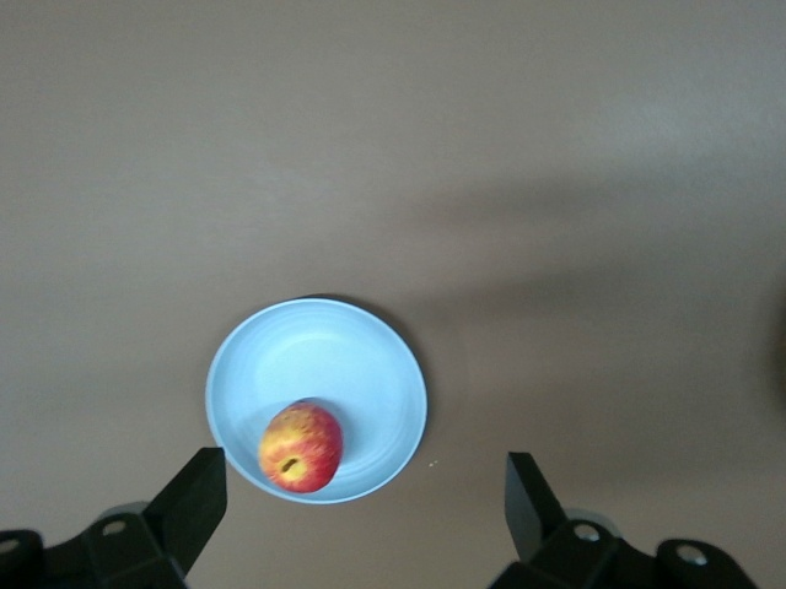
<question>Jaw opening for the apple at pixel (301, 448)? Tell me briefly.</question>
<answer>Edge to edge, the apple at pixel (301, 448) spans 7.0 centimeters.</answer>
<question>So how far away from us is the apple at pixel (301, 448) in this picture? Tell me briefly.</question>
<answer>The distance between the lens and the apple at pixel (301, 448) is 39.7 centimeters.</answer>
